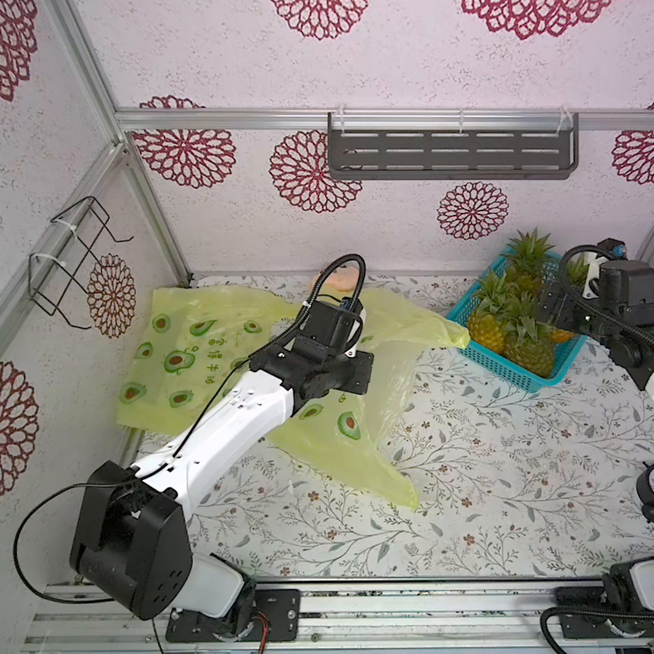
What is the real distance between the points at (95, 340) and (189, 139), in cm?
44.5
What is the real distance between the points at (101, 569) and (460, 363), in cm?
76.4
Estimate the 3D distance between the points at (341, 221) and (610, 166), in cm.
62.2
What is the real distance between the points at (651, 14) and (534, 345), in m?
0.607
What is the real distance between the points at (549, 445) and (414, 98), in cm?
72.8
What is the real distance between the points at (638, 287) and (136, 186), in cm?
99.4
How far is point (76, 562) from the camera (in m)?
0.445
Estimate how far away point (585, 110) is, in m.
0.943
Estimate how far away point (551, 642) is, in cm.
70.4
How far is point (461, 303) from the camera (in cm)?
105.2
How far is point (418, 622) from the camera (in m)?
0.757
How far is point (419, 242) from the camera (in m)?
1.226
